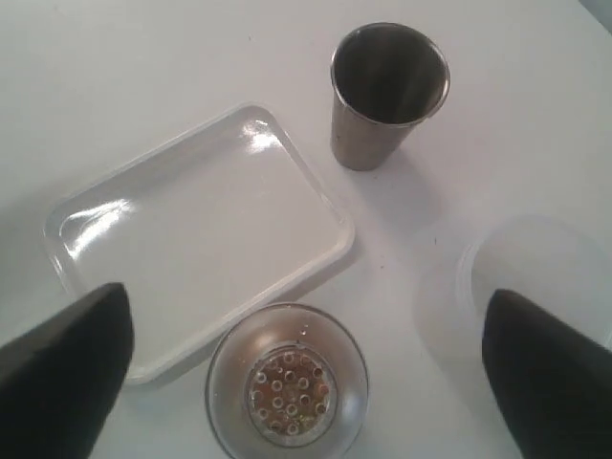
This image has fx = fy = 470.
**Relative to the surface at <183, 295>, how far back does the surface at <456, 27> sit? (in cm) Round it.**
11 cm.

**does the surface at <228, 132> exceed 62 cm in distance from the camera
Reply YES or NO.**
NO.

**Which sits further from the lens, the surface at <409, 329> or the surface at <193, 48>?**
The surface at <193, 48>.

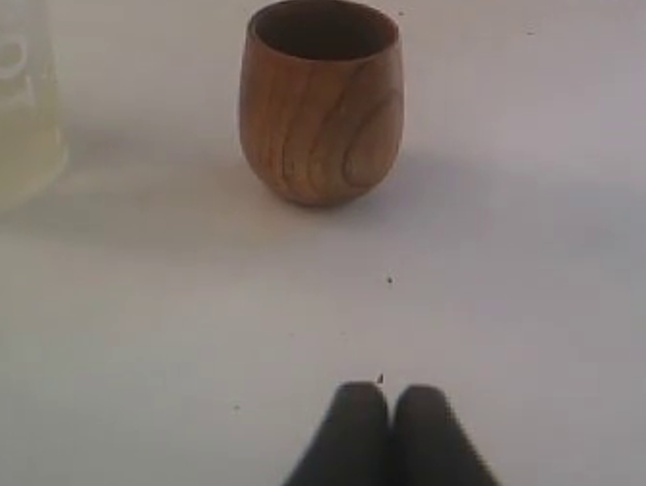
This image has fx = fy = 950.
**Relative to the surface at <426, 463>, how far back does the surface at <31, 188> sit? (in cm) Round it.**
35 cm.

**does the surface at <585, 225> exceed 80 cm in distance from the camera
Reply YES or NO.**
NO.

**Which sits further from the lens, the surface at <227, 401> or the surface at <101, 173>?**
The surface at <101, 173>.

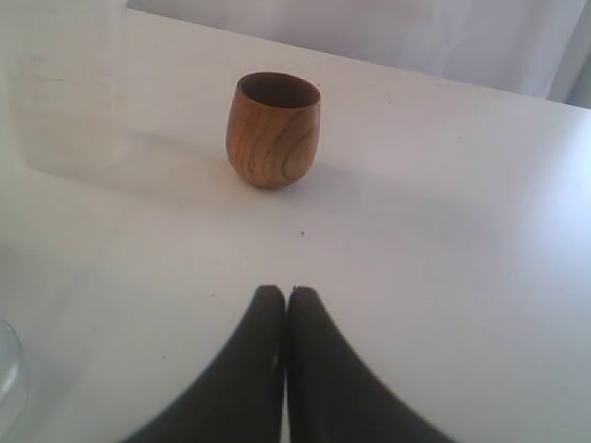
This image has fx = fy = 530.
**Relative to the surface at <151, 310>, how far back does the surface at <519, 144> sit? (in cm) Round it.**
26 cm.

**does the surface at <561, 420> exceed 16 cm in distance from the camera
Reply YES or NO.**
YES.

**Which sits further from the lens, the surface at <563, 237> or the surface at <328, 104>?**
The surface at <328, 104>.

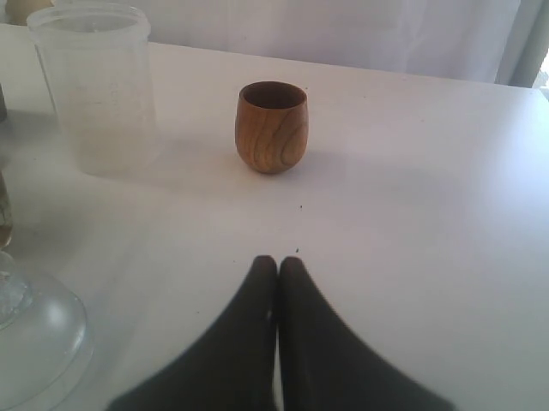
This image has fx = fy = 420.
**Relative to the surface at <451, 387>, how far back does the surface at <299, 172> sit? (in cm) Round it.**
19 cm.

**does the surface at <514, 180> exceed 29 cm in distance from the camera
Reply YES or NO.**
YES.

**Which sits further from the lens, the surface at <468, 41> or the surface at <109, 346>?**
The surface at <468, 41>.

